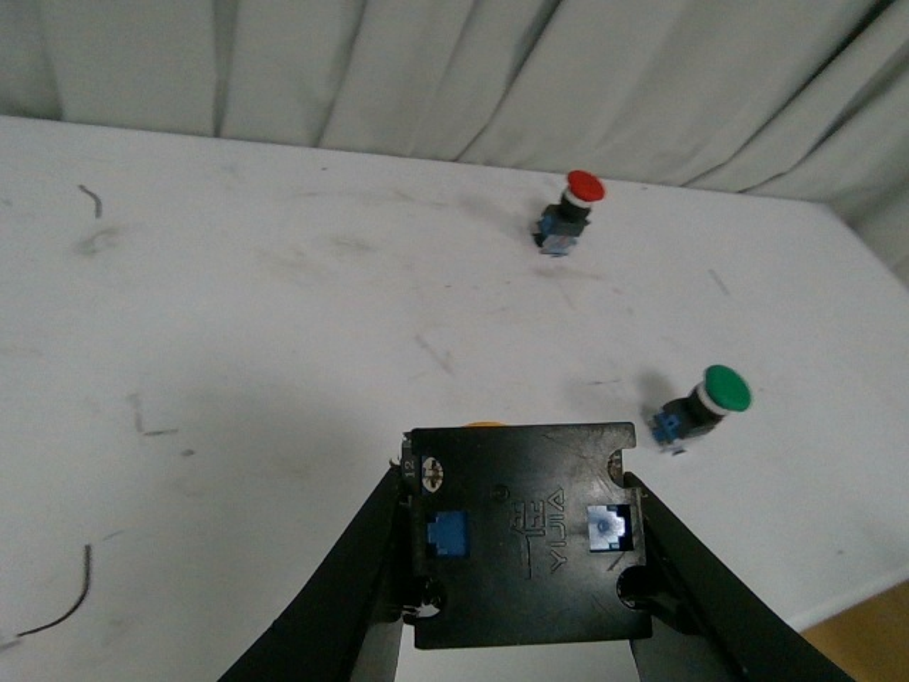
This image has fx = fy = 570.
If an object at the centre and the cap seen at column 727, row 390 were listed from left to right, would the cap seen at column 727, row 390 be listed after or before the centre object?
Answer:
After
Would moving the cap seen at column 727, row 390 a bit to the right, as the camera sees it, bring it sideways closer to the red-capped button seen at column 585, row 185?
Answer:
No
